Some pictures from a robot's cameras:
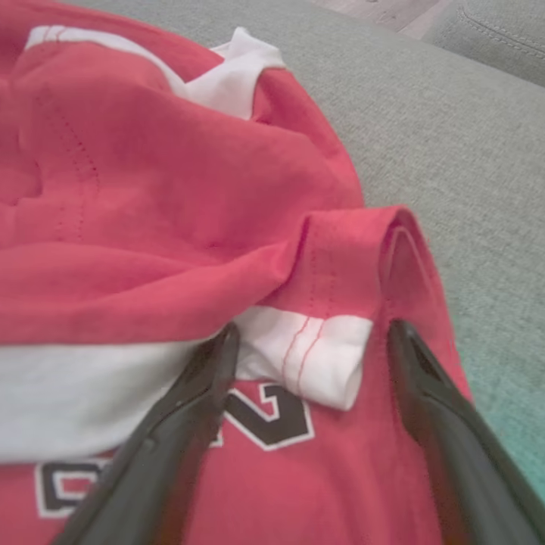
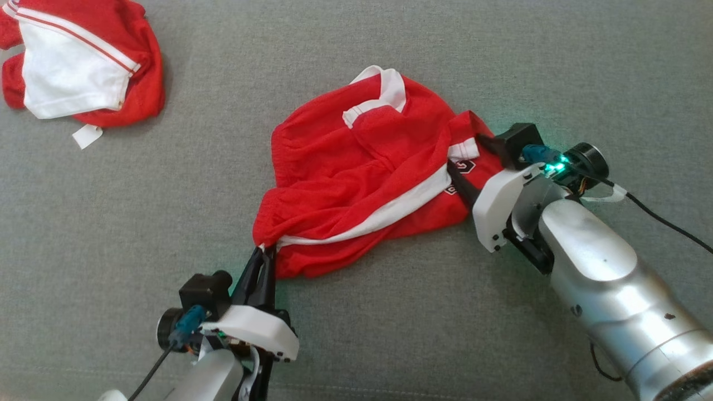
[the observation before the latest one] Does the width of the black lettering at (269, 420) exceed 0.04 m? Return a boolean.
false

